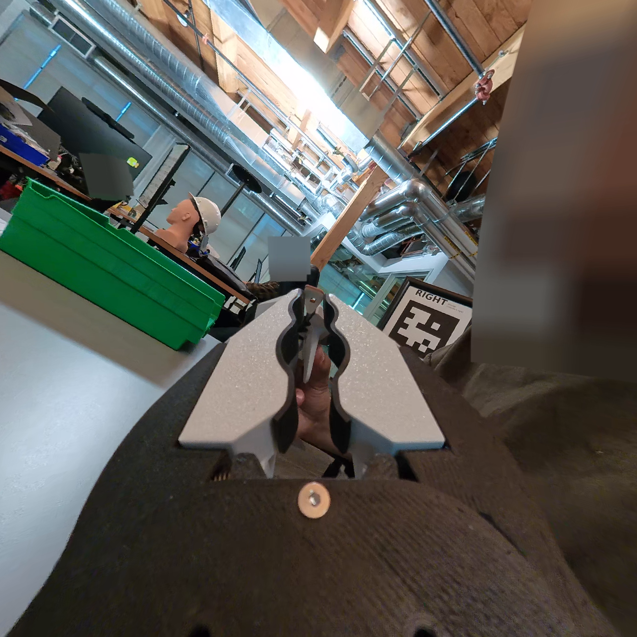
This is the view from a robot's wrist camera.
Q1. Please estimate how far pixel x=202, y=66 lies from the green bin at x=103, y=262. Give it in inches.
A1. 226.3 in

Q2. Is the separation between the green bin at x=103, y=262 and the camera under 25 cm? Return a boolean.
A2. false

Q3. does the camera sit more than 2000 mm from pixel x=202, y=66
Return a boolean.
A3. true

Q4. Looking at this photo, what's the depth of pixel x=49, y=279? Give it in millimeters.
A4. 374 mm

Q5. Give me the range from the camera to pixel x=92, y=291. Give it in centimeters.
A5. 38.9 cm

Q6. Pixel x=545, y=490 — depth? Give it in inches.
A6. 7.9 in

